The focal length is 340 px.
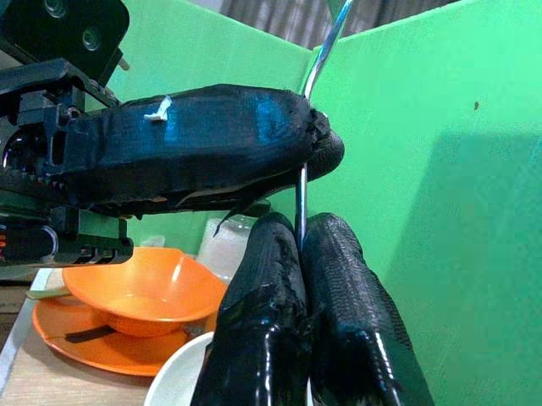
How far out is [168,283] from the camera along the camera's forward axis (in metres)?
0.465

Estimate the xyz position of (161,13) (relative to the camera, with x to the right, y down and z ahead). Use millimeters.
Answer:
(-187, -316, 579)

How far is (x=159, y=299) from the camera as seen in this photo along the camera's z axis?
448 millimetres

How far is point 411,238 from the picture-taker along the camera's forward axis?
349 mm

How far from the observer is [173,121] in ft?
0.263

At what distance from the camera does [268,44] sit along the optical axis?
25.25 inches

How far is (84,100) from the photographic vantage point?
0.104 metres

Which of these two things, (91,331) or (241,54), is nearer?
(91,331)

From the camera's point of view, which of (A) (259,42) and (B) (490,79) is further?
(A) (259,42)

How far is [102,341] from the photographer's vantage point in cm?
35.4

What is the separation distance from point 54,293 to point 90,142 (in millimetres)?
385

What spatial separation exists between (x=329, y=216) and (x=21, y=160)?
82 mm

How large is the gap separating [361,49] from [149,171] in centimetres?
49.3

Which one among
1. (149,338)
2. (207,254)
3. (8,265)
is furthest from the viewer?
(207,254)

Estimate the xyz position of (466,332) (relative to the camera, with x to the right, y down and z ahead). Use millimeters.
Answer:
(160, 110, 280)

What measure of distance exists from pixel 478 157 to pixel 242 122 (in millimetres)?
291

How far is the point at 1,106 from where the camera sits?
96 millimetres

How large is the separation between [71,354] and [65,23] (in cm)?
31.1

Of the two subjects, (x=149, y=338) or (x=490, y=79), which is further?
(x=149, y=338)

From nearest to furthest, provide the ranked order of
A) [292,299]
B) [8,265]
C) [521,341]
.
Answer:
1. [292,299]
2. [8,265]
3. [521,341]

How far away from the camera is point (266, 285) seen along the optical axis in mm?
62

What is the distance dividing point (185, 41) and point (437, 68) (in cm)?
42.6

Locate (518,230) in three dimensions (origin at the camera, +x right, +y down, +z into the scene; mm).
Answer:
(190, 24, 262)
